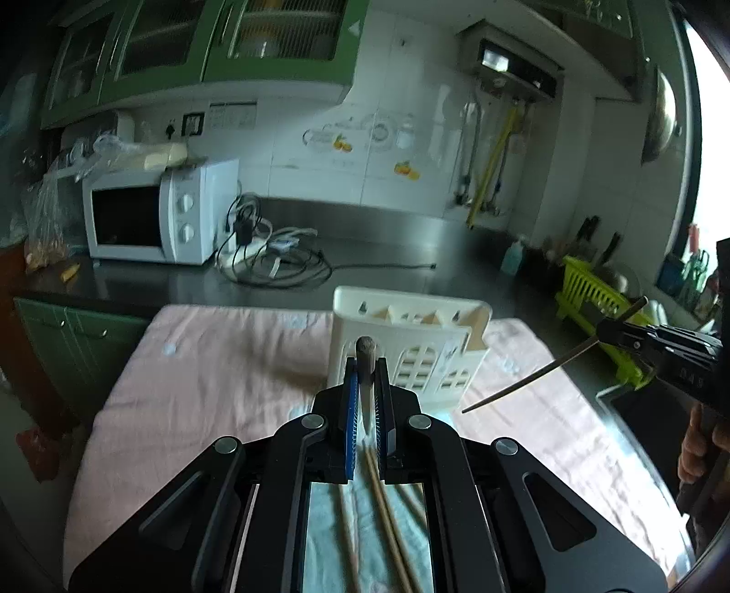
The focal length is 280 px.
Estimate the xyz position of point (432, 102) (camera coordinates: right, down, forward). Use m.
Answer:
(0.230, -0.680, 0.808)

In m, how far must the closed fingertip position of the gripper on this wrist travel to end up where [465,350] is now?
0.207

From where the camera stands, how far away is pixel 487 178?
951 mm

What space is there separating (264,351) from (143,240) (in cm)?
49.5

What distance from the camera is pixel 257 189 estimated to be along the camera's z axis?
2.854ft

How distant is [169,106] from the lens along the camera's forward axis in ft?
2.058

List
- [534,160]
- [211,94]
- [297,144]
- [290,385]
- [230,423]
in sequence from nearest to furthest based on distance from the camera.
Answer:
[230,423]
[290,385]
[211,94]
[297,144]
[534,160]

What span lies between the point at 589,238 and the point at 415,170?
0.762 metres

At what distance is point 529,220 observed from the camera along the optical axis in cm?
96.0

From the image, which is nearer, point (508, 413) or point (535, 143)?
point (508, 413)

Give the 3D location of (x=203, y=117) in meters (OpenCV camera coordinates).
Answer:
(-0.557, -0.601, 0.694)

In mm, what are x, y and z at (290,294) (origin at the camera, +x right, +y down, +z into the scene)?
(-166, 0, 588)

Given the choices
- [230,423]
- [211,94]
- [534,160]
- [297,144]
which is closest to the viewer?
[230,423]

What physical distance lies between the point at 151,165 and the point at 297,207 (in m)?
0.520

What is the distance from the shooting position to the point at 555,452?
0.291 m

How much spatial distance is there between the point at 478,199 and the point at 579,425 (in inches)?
35.31

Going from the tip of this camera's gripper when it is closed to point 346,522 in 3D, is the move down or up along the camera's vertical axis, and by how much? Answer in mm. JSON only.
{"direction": "down", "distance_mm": 185}

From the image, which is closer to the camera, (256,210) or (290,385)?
(290,385)

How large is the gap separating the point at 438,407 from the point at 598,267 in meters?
0.754

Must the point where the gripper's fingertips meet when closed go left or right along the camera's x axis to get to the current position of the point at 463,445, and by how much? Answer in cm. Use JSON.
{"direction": "right", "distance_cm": 2.5}

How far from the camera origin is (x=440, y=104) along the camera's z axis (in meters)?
0.813

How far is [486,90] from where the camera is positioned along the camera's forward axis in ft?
2.585

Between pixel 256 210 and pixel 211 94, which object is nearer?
pixel 211 94

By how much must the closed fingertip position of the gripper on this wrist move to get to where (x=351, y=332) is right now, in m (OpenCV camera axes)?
(-0.017, 0.004, 0.156)

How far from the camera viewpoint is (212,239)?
2.084 ft

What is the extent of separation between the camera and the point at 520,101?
757 millimetres

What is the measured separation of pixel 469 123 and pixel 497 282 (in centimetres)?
60.0
